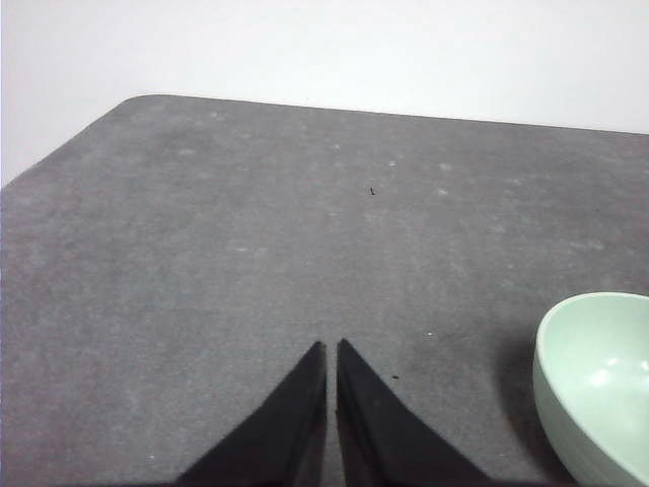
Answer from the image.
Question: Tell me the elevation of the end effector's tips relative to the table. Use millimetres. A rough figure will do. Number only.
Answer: 120

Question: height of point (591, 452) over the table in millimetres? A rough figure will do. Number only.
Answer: 45

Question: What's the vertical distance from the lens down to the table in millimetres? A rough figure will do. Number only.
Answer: 211

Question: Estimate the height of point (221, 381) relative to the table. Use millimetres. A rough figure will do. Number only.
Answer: 0

